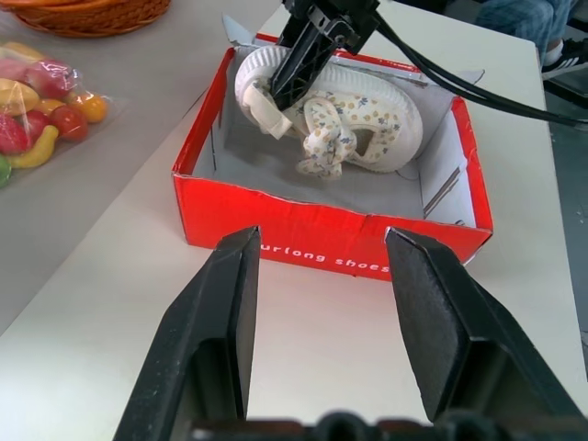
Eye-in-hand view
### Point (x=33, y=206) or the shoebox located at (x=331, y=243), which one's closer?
shoebox located at (x=331, y=243)

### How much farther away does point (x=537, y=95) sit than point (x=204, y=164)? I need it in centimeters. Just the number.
18.5

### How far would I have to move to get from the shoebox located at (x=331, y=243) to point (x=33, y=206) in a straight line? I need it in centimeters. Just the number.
23.1

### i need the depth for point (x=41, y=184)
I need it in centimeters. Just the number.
28.9

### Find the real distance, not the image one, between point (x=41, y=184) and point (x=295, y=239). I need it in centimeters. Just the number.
21.4

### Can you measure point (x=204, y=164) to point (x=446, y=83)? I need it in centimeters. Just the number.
18.5

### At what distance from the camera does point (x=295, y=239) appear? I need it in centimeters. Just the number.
24.1

